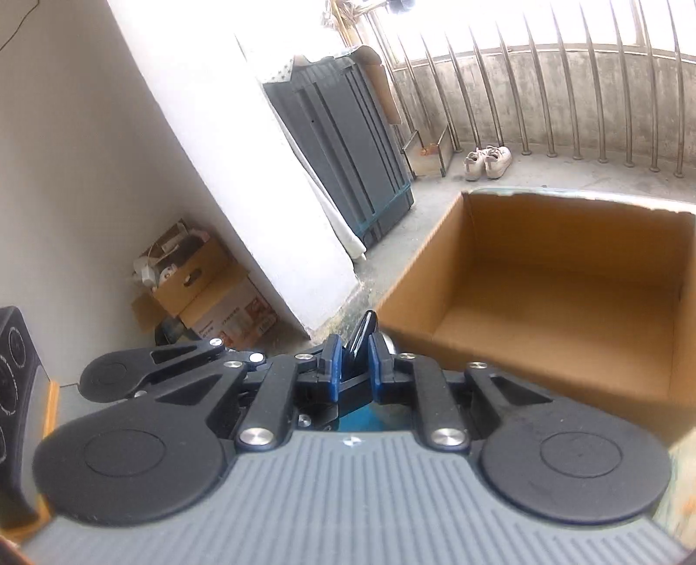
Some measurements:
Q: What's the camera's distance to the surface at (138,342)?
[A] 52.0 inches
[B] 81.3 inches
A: A
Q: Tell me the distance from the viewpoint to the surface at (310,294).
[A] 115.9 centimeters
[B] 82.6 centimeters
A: A
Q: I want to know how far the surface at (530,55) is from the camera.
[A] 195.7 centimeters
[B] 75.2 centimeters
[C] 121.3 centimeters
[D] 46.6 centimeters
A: C
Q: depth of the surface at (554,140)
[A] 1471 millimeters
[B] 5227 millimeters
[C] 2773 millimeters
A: A
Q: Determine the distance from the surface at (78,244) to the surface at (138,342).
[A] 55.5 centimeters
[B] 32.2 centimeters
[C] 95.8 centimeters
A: A
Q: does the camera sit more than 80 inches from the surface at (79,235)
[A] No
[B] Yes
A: A
